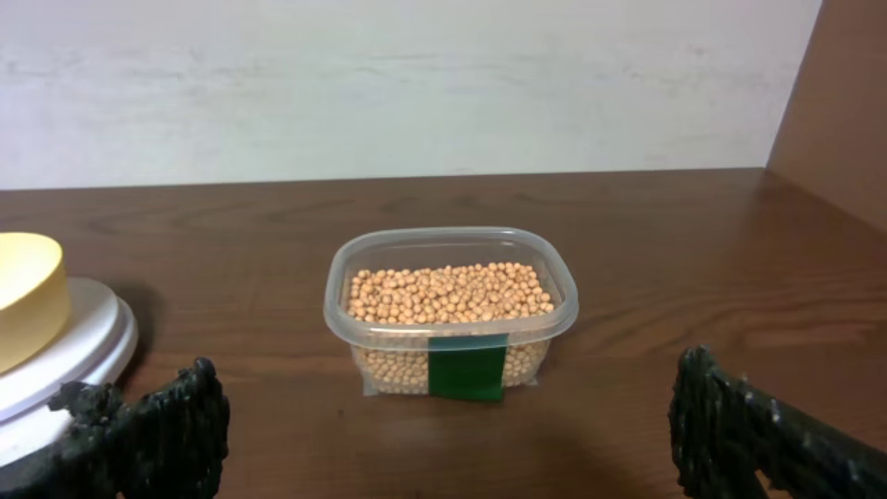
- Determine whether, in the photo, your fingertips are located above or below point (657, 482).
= above
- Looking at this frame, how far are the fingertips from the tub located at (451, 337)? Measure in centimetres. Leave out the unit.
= 16.0
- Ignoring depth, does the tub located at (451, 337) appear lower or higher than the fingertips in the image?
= higher
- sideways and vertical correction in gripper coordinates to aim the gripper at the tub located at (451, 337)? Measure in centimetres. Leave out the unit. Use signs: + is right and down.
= (0.6, 8.0)
